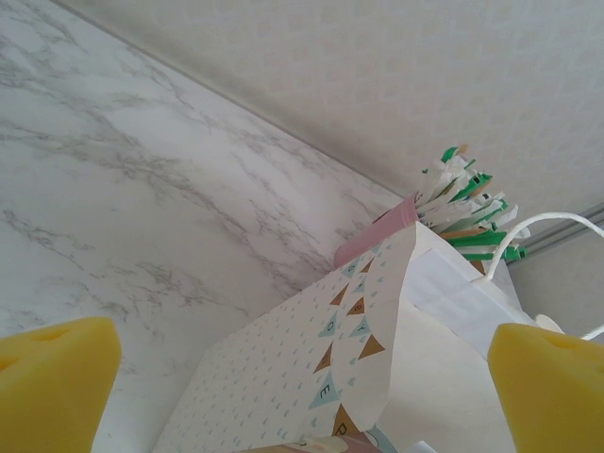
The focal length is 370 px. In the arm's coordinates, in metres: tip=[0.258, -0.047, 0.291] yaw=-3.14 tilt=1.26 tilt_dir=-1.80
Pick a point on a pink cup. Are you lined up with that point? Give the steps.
Pink cup: pixel (401, 216)
Spot straight below the gripper: (89, 452)
Error right in the picture ≈ 0.247 m
Error up in the picture ≈ 0.264 m
Picture right, in the arm's axes = (cos(yaw), sin(yaw)) = (cos(-3.14), sin(-3.14)) = (-1.000, -0.002)
Picture up, in the arm's axes = (-sin(yaw), cos(yaw)) = (0.002, -1.000)
Move = error right * picture right + error up * picture up = 0.247 * (-1.000, -0.002) + 0.264 * (0.002, -1.000) = (-0.246, -0.264) m
Goal = tip + move = (0.258, -0.047) + (-0.246, -0.264) = (0.012, -0.311) m
Length of the move = sqrt((-0.246)^2 + (-0.264)^2) = 0.361 m
Lined up (within 0.02 m)? 0.361 >= 0.02, so no
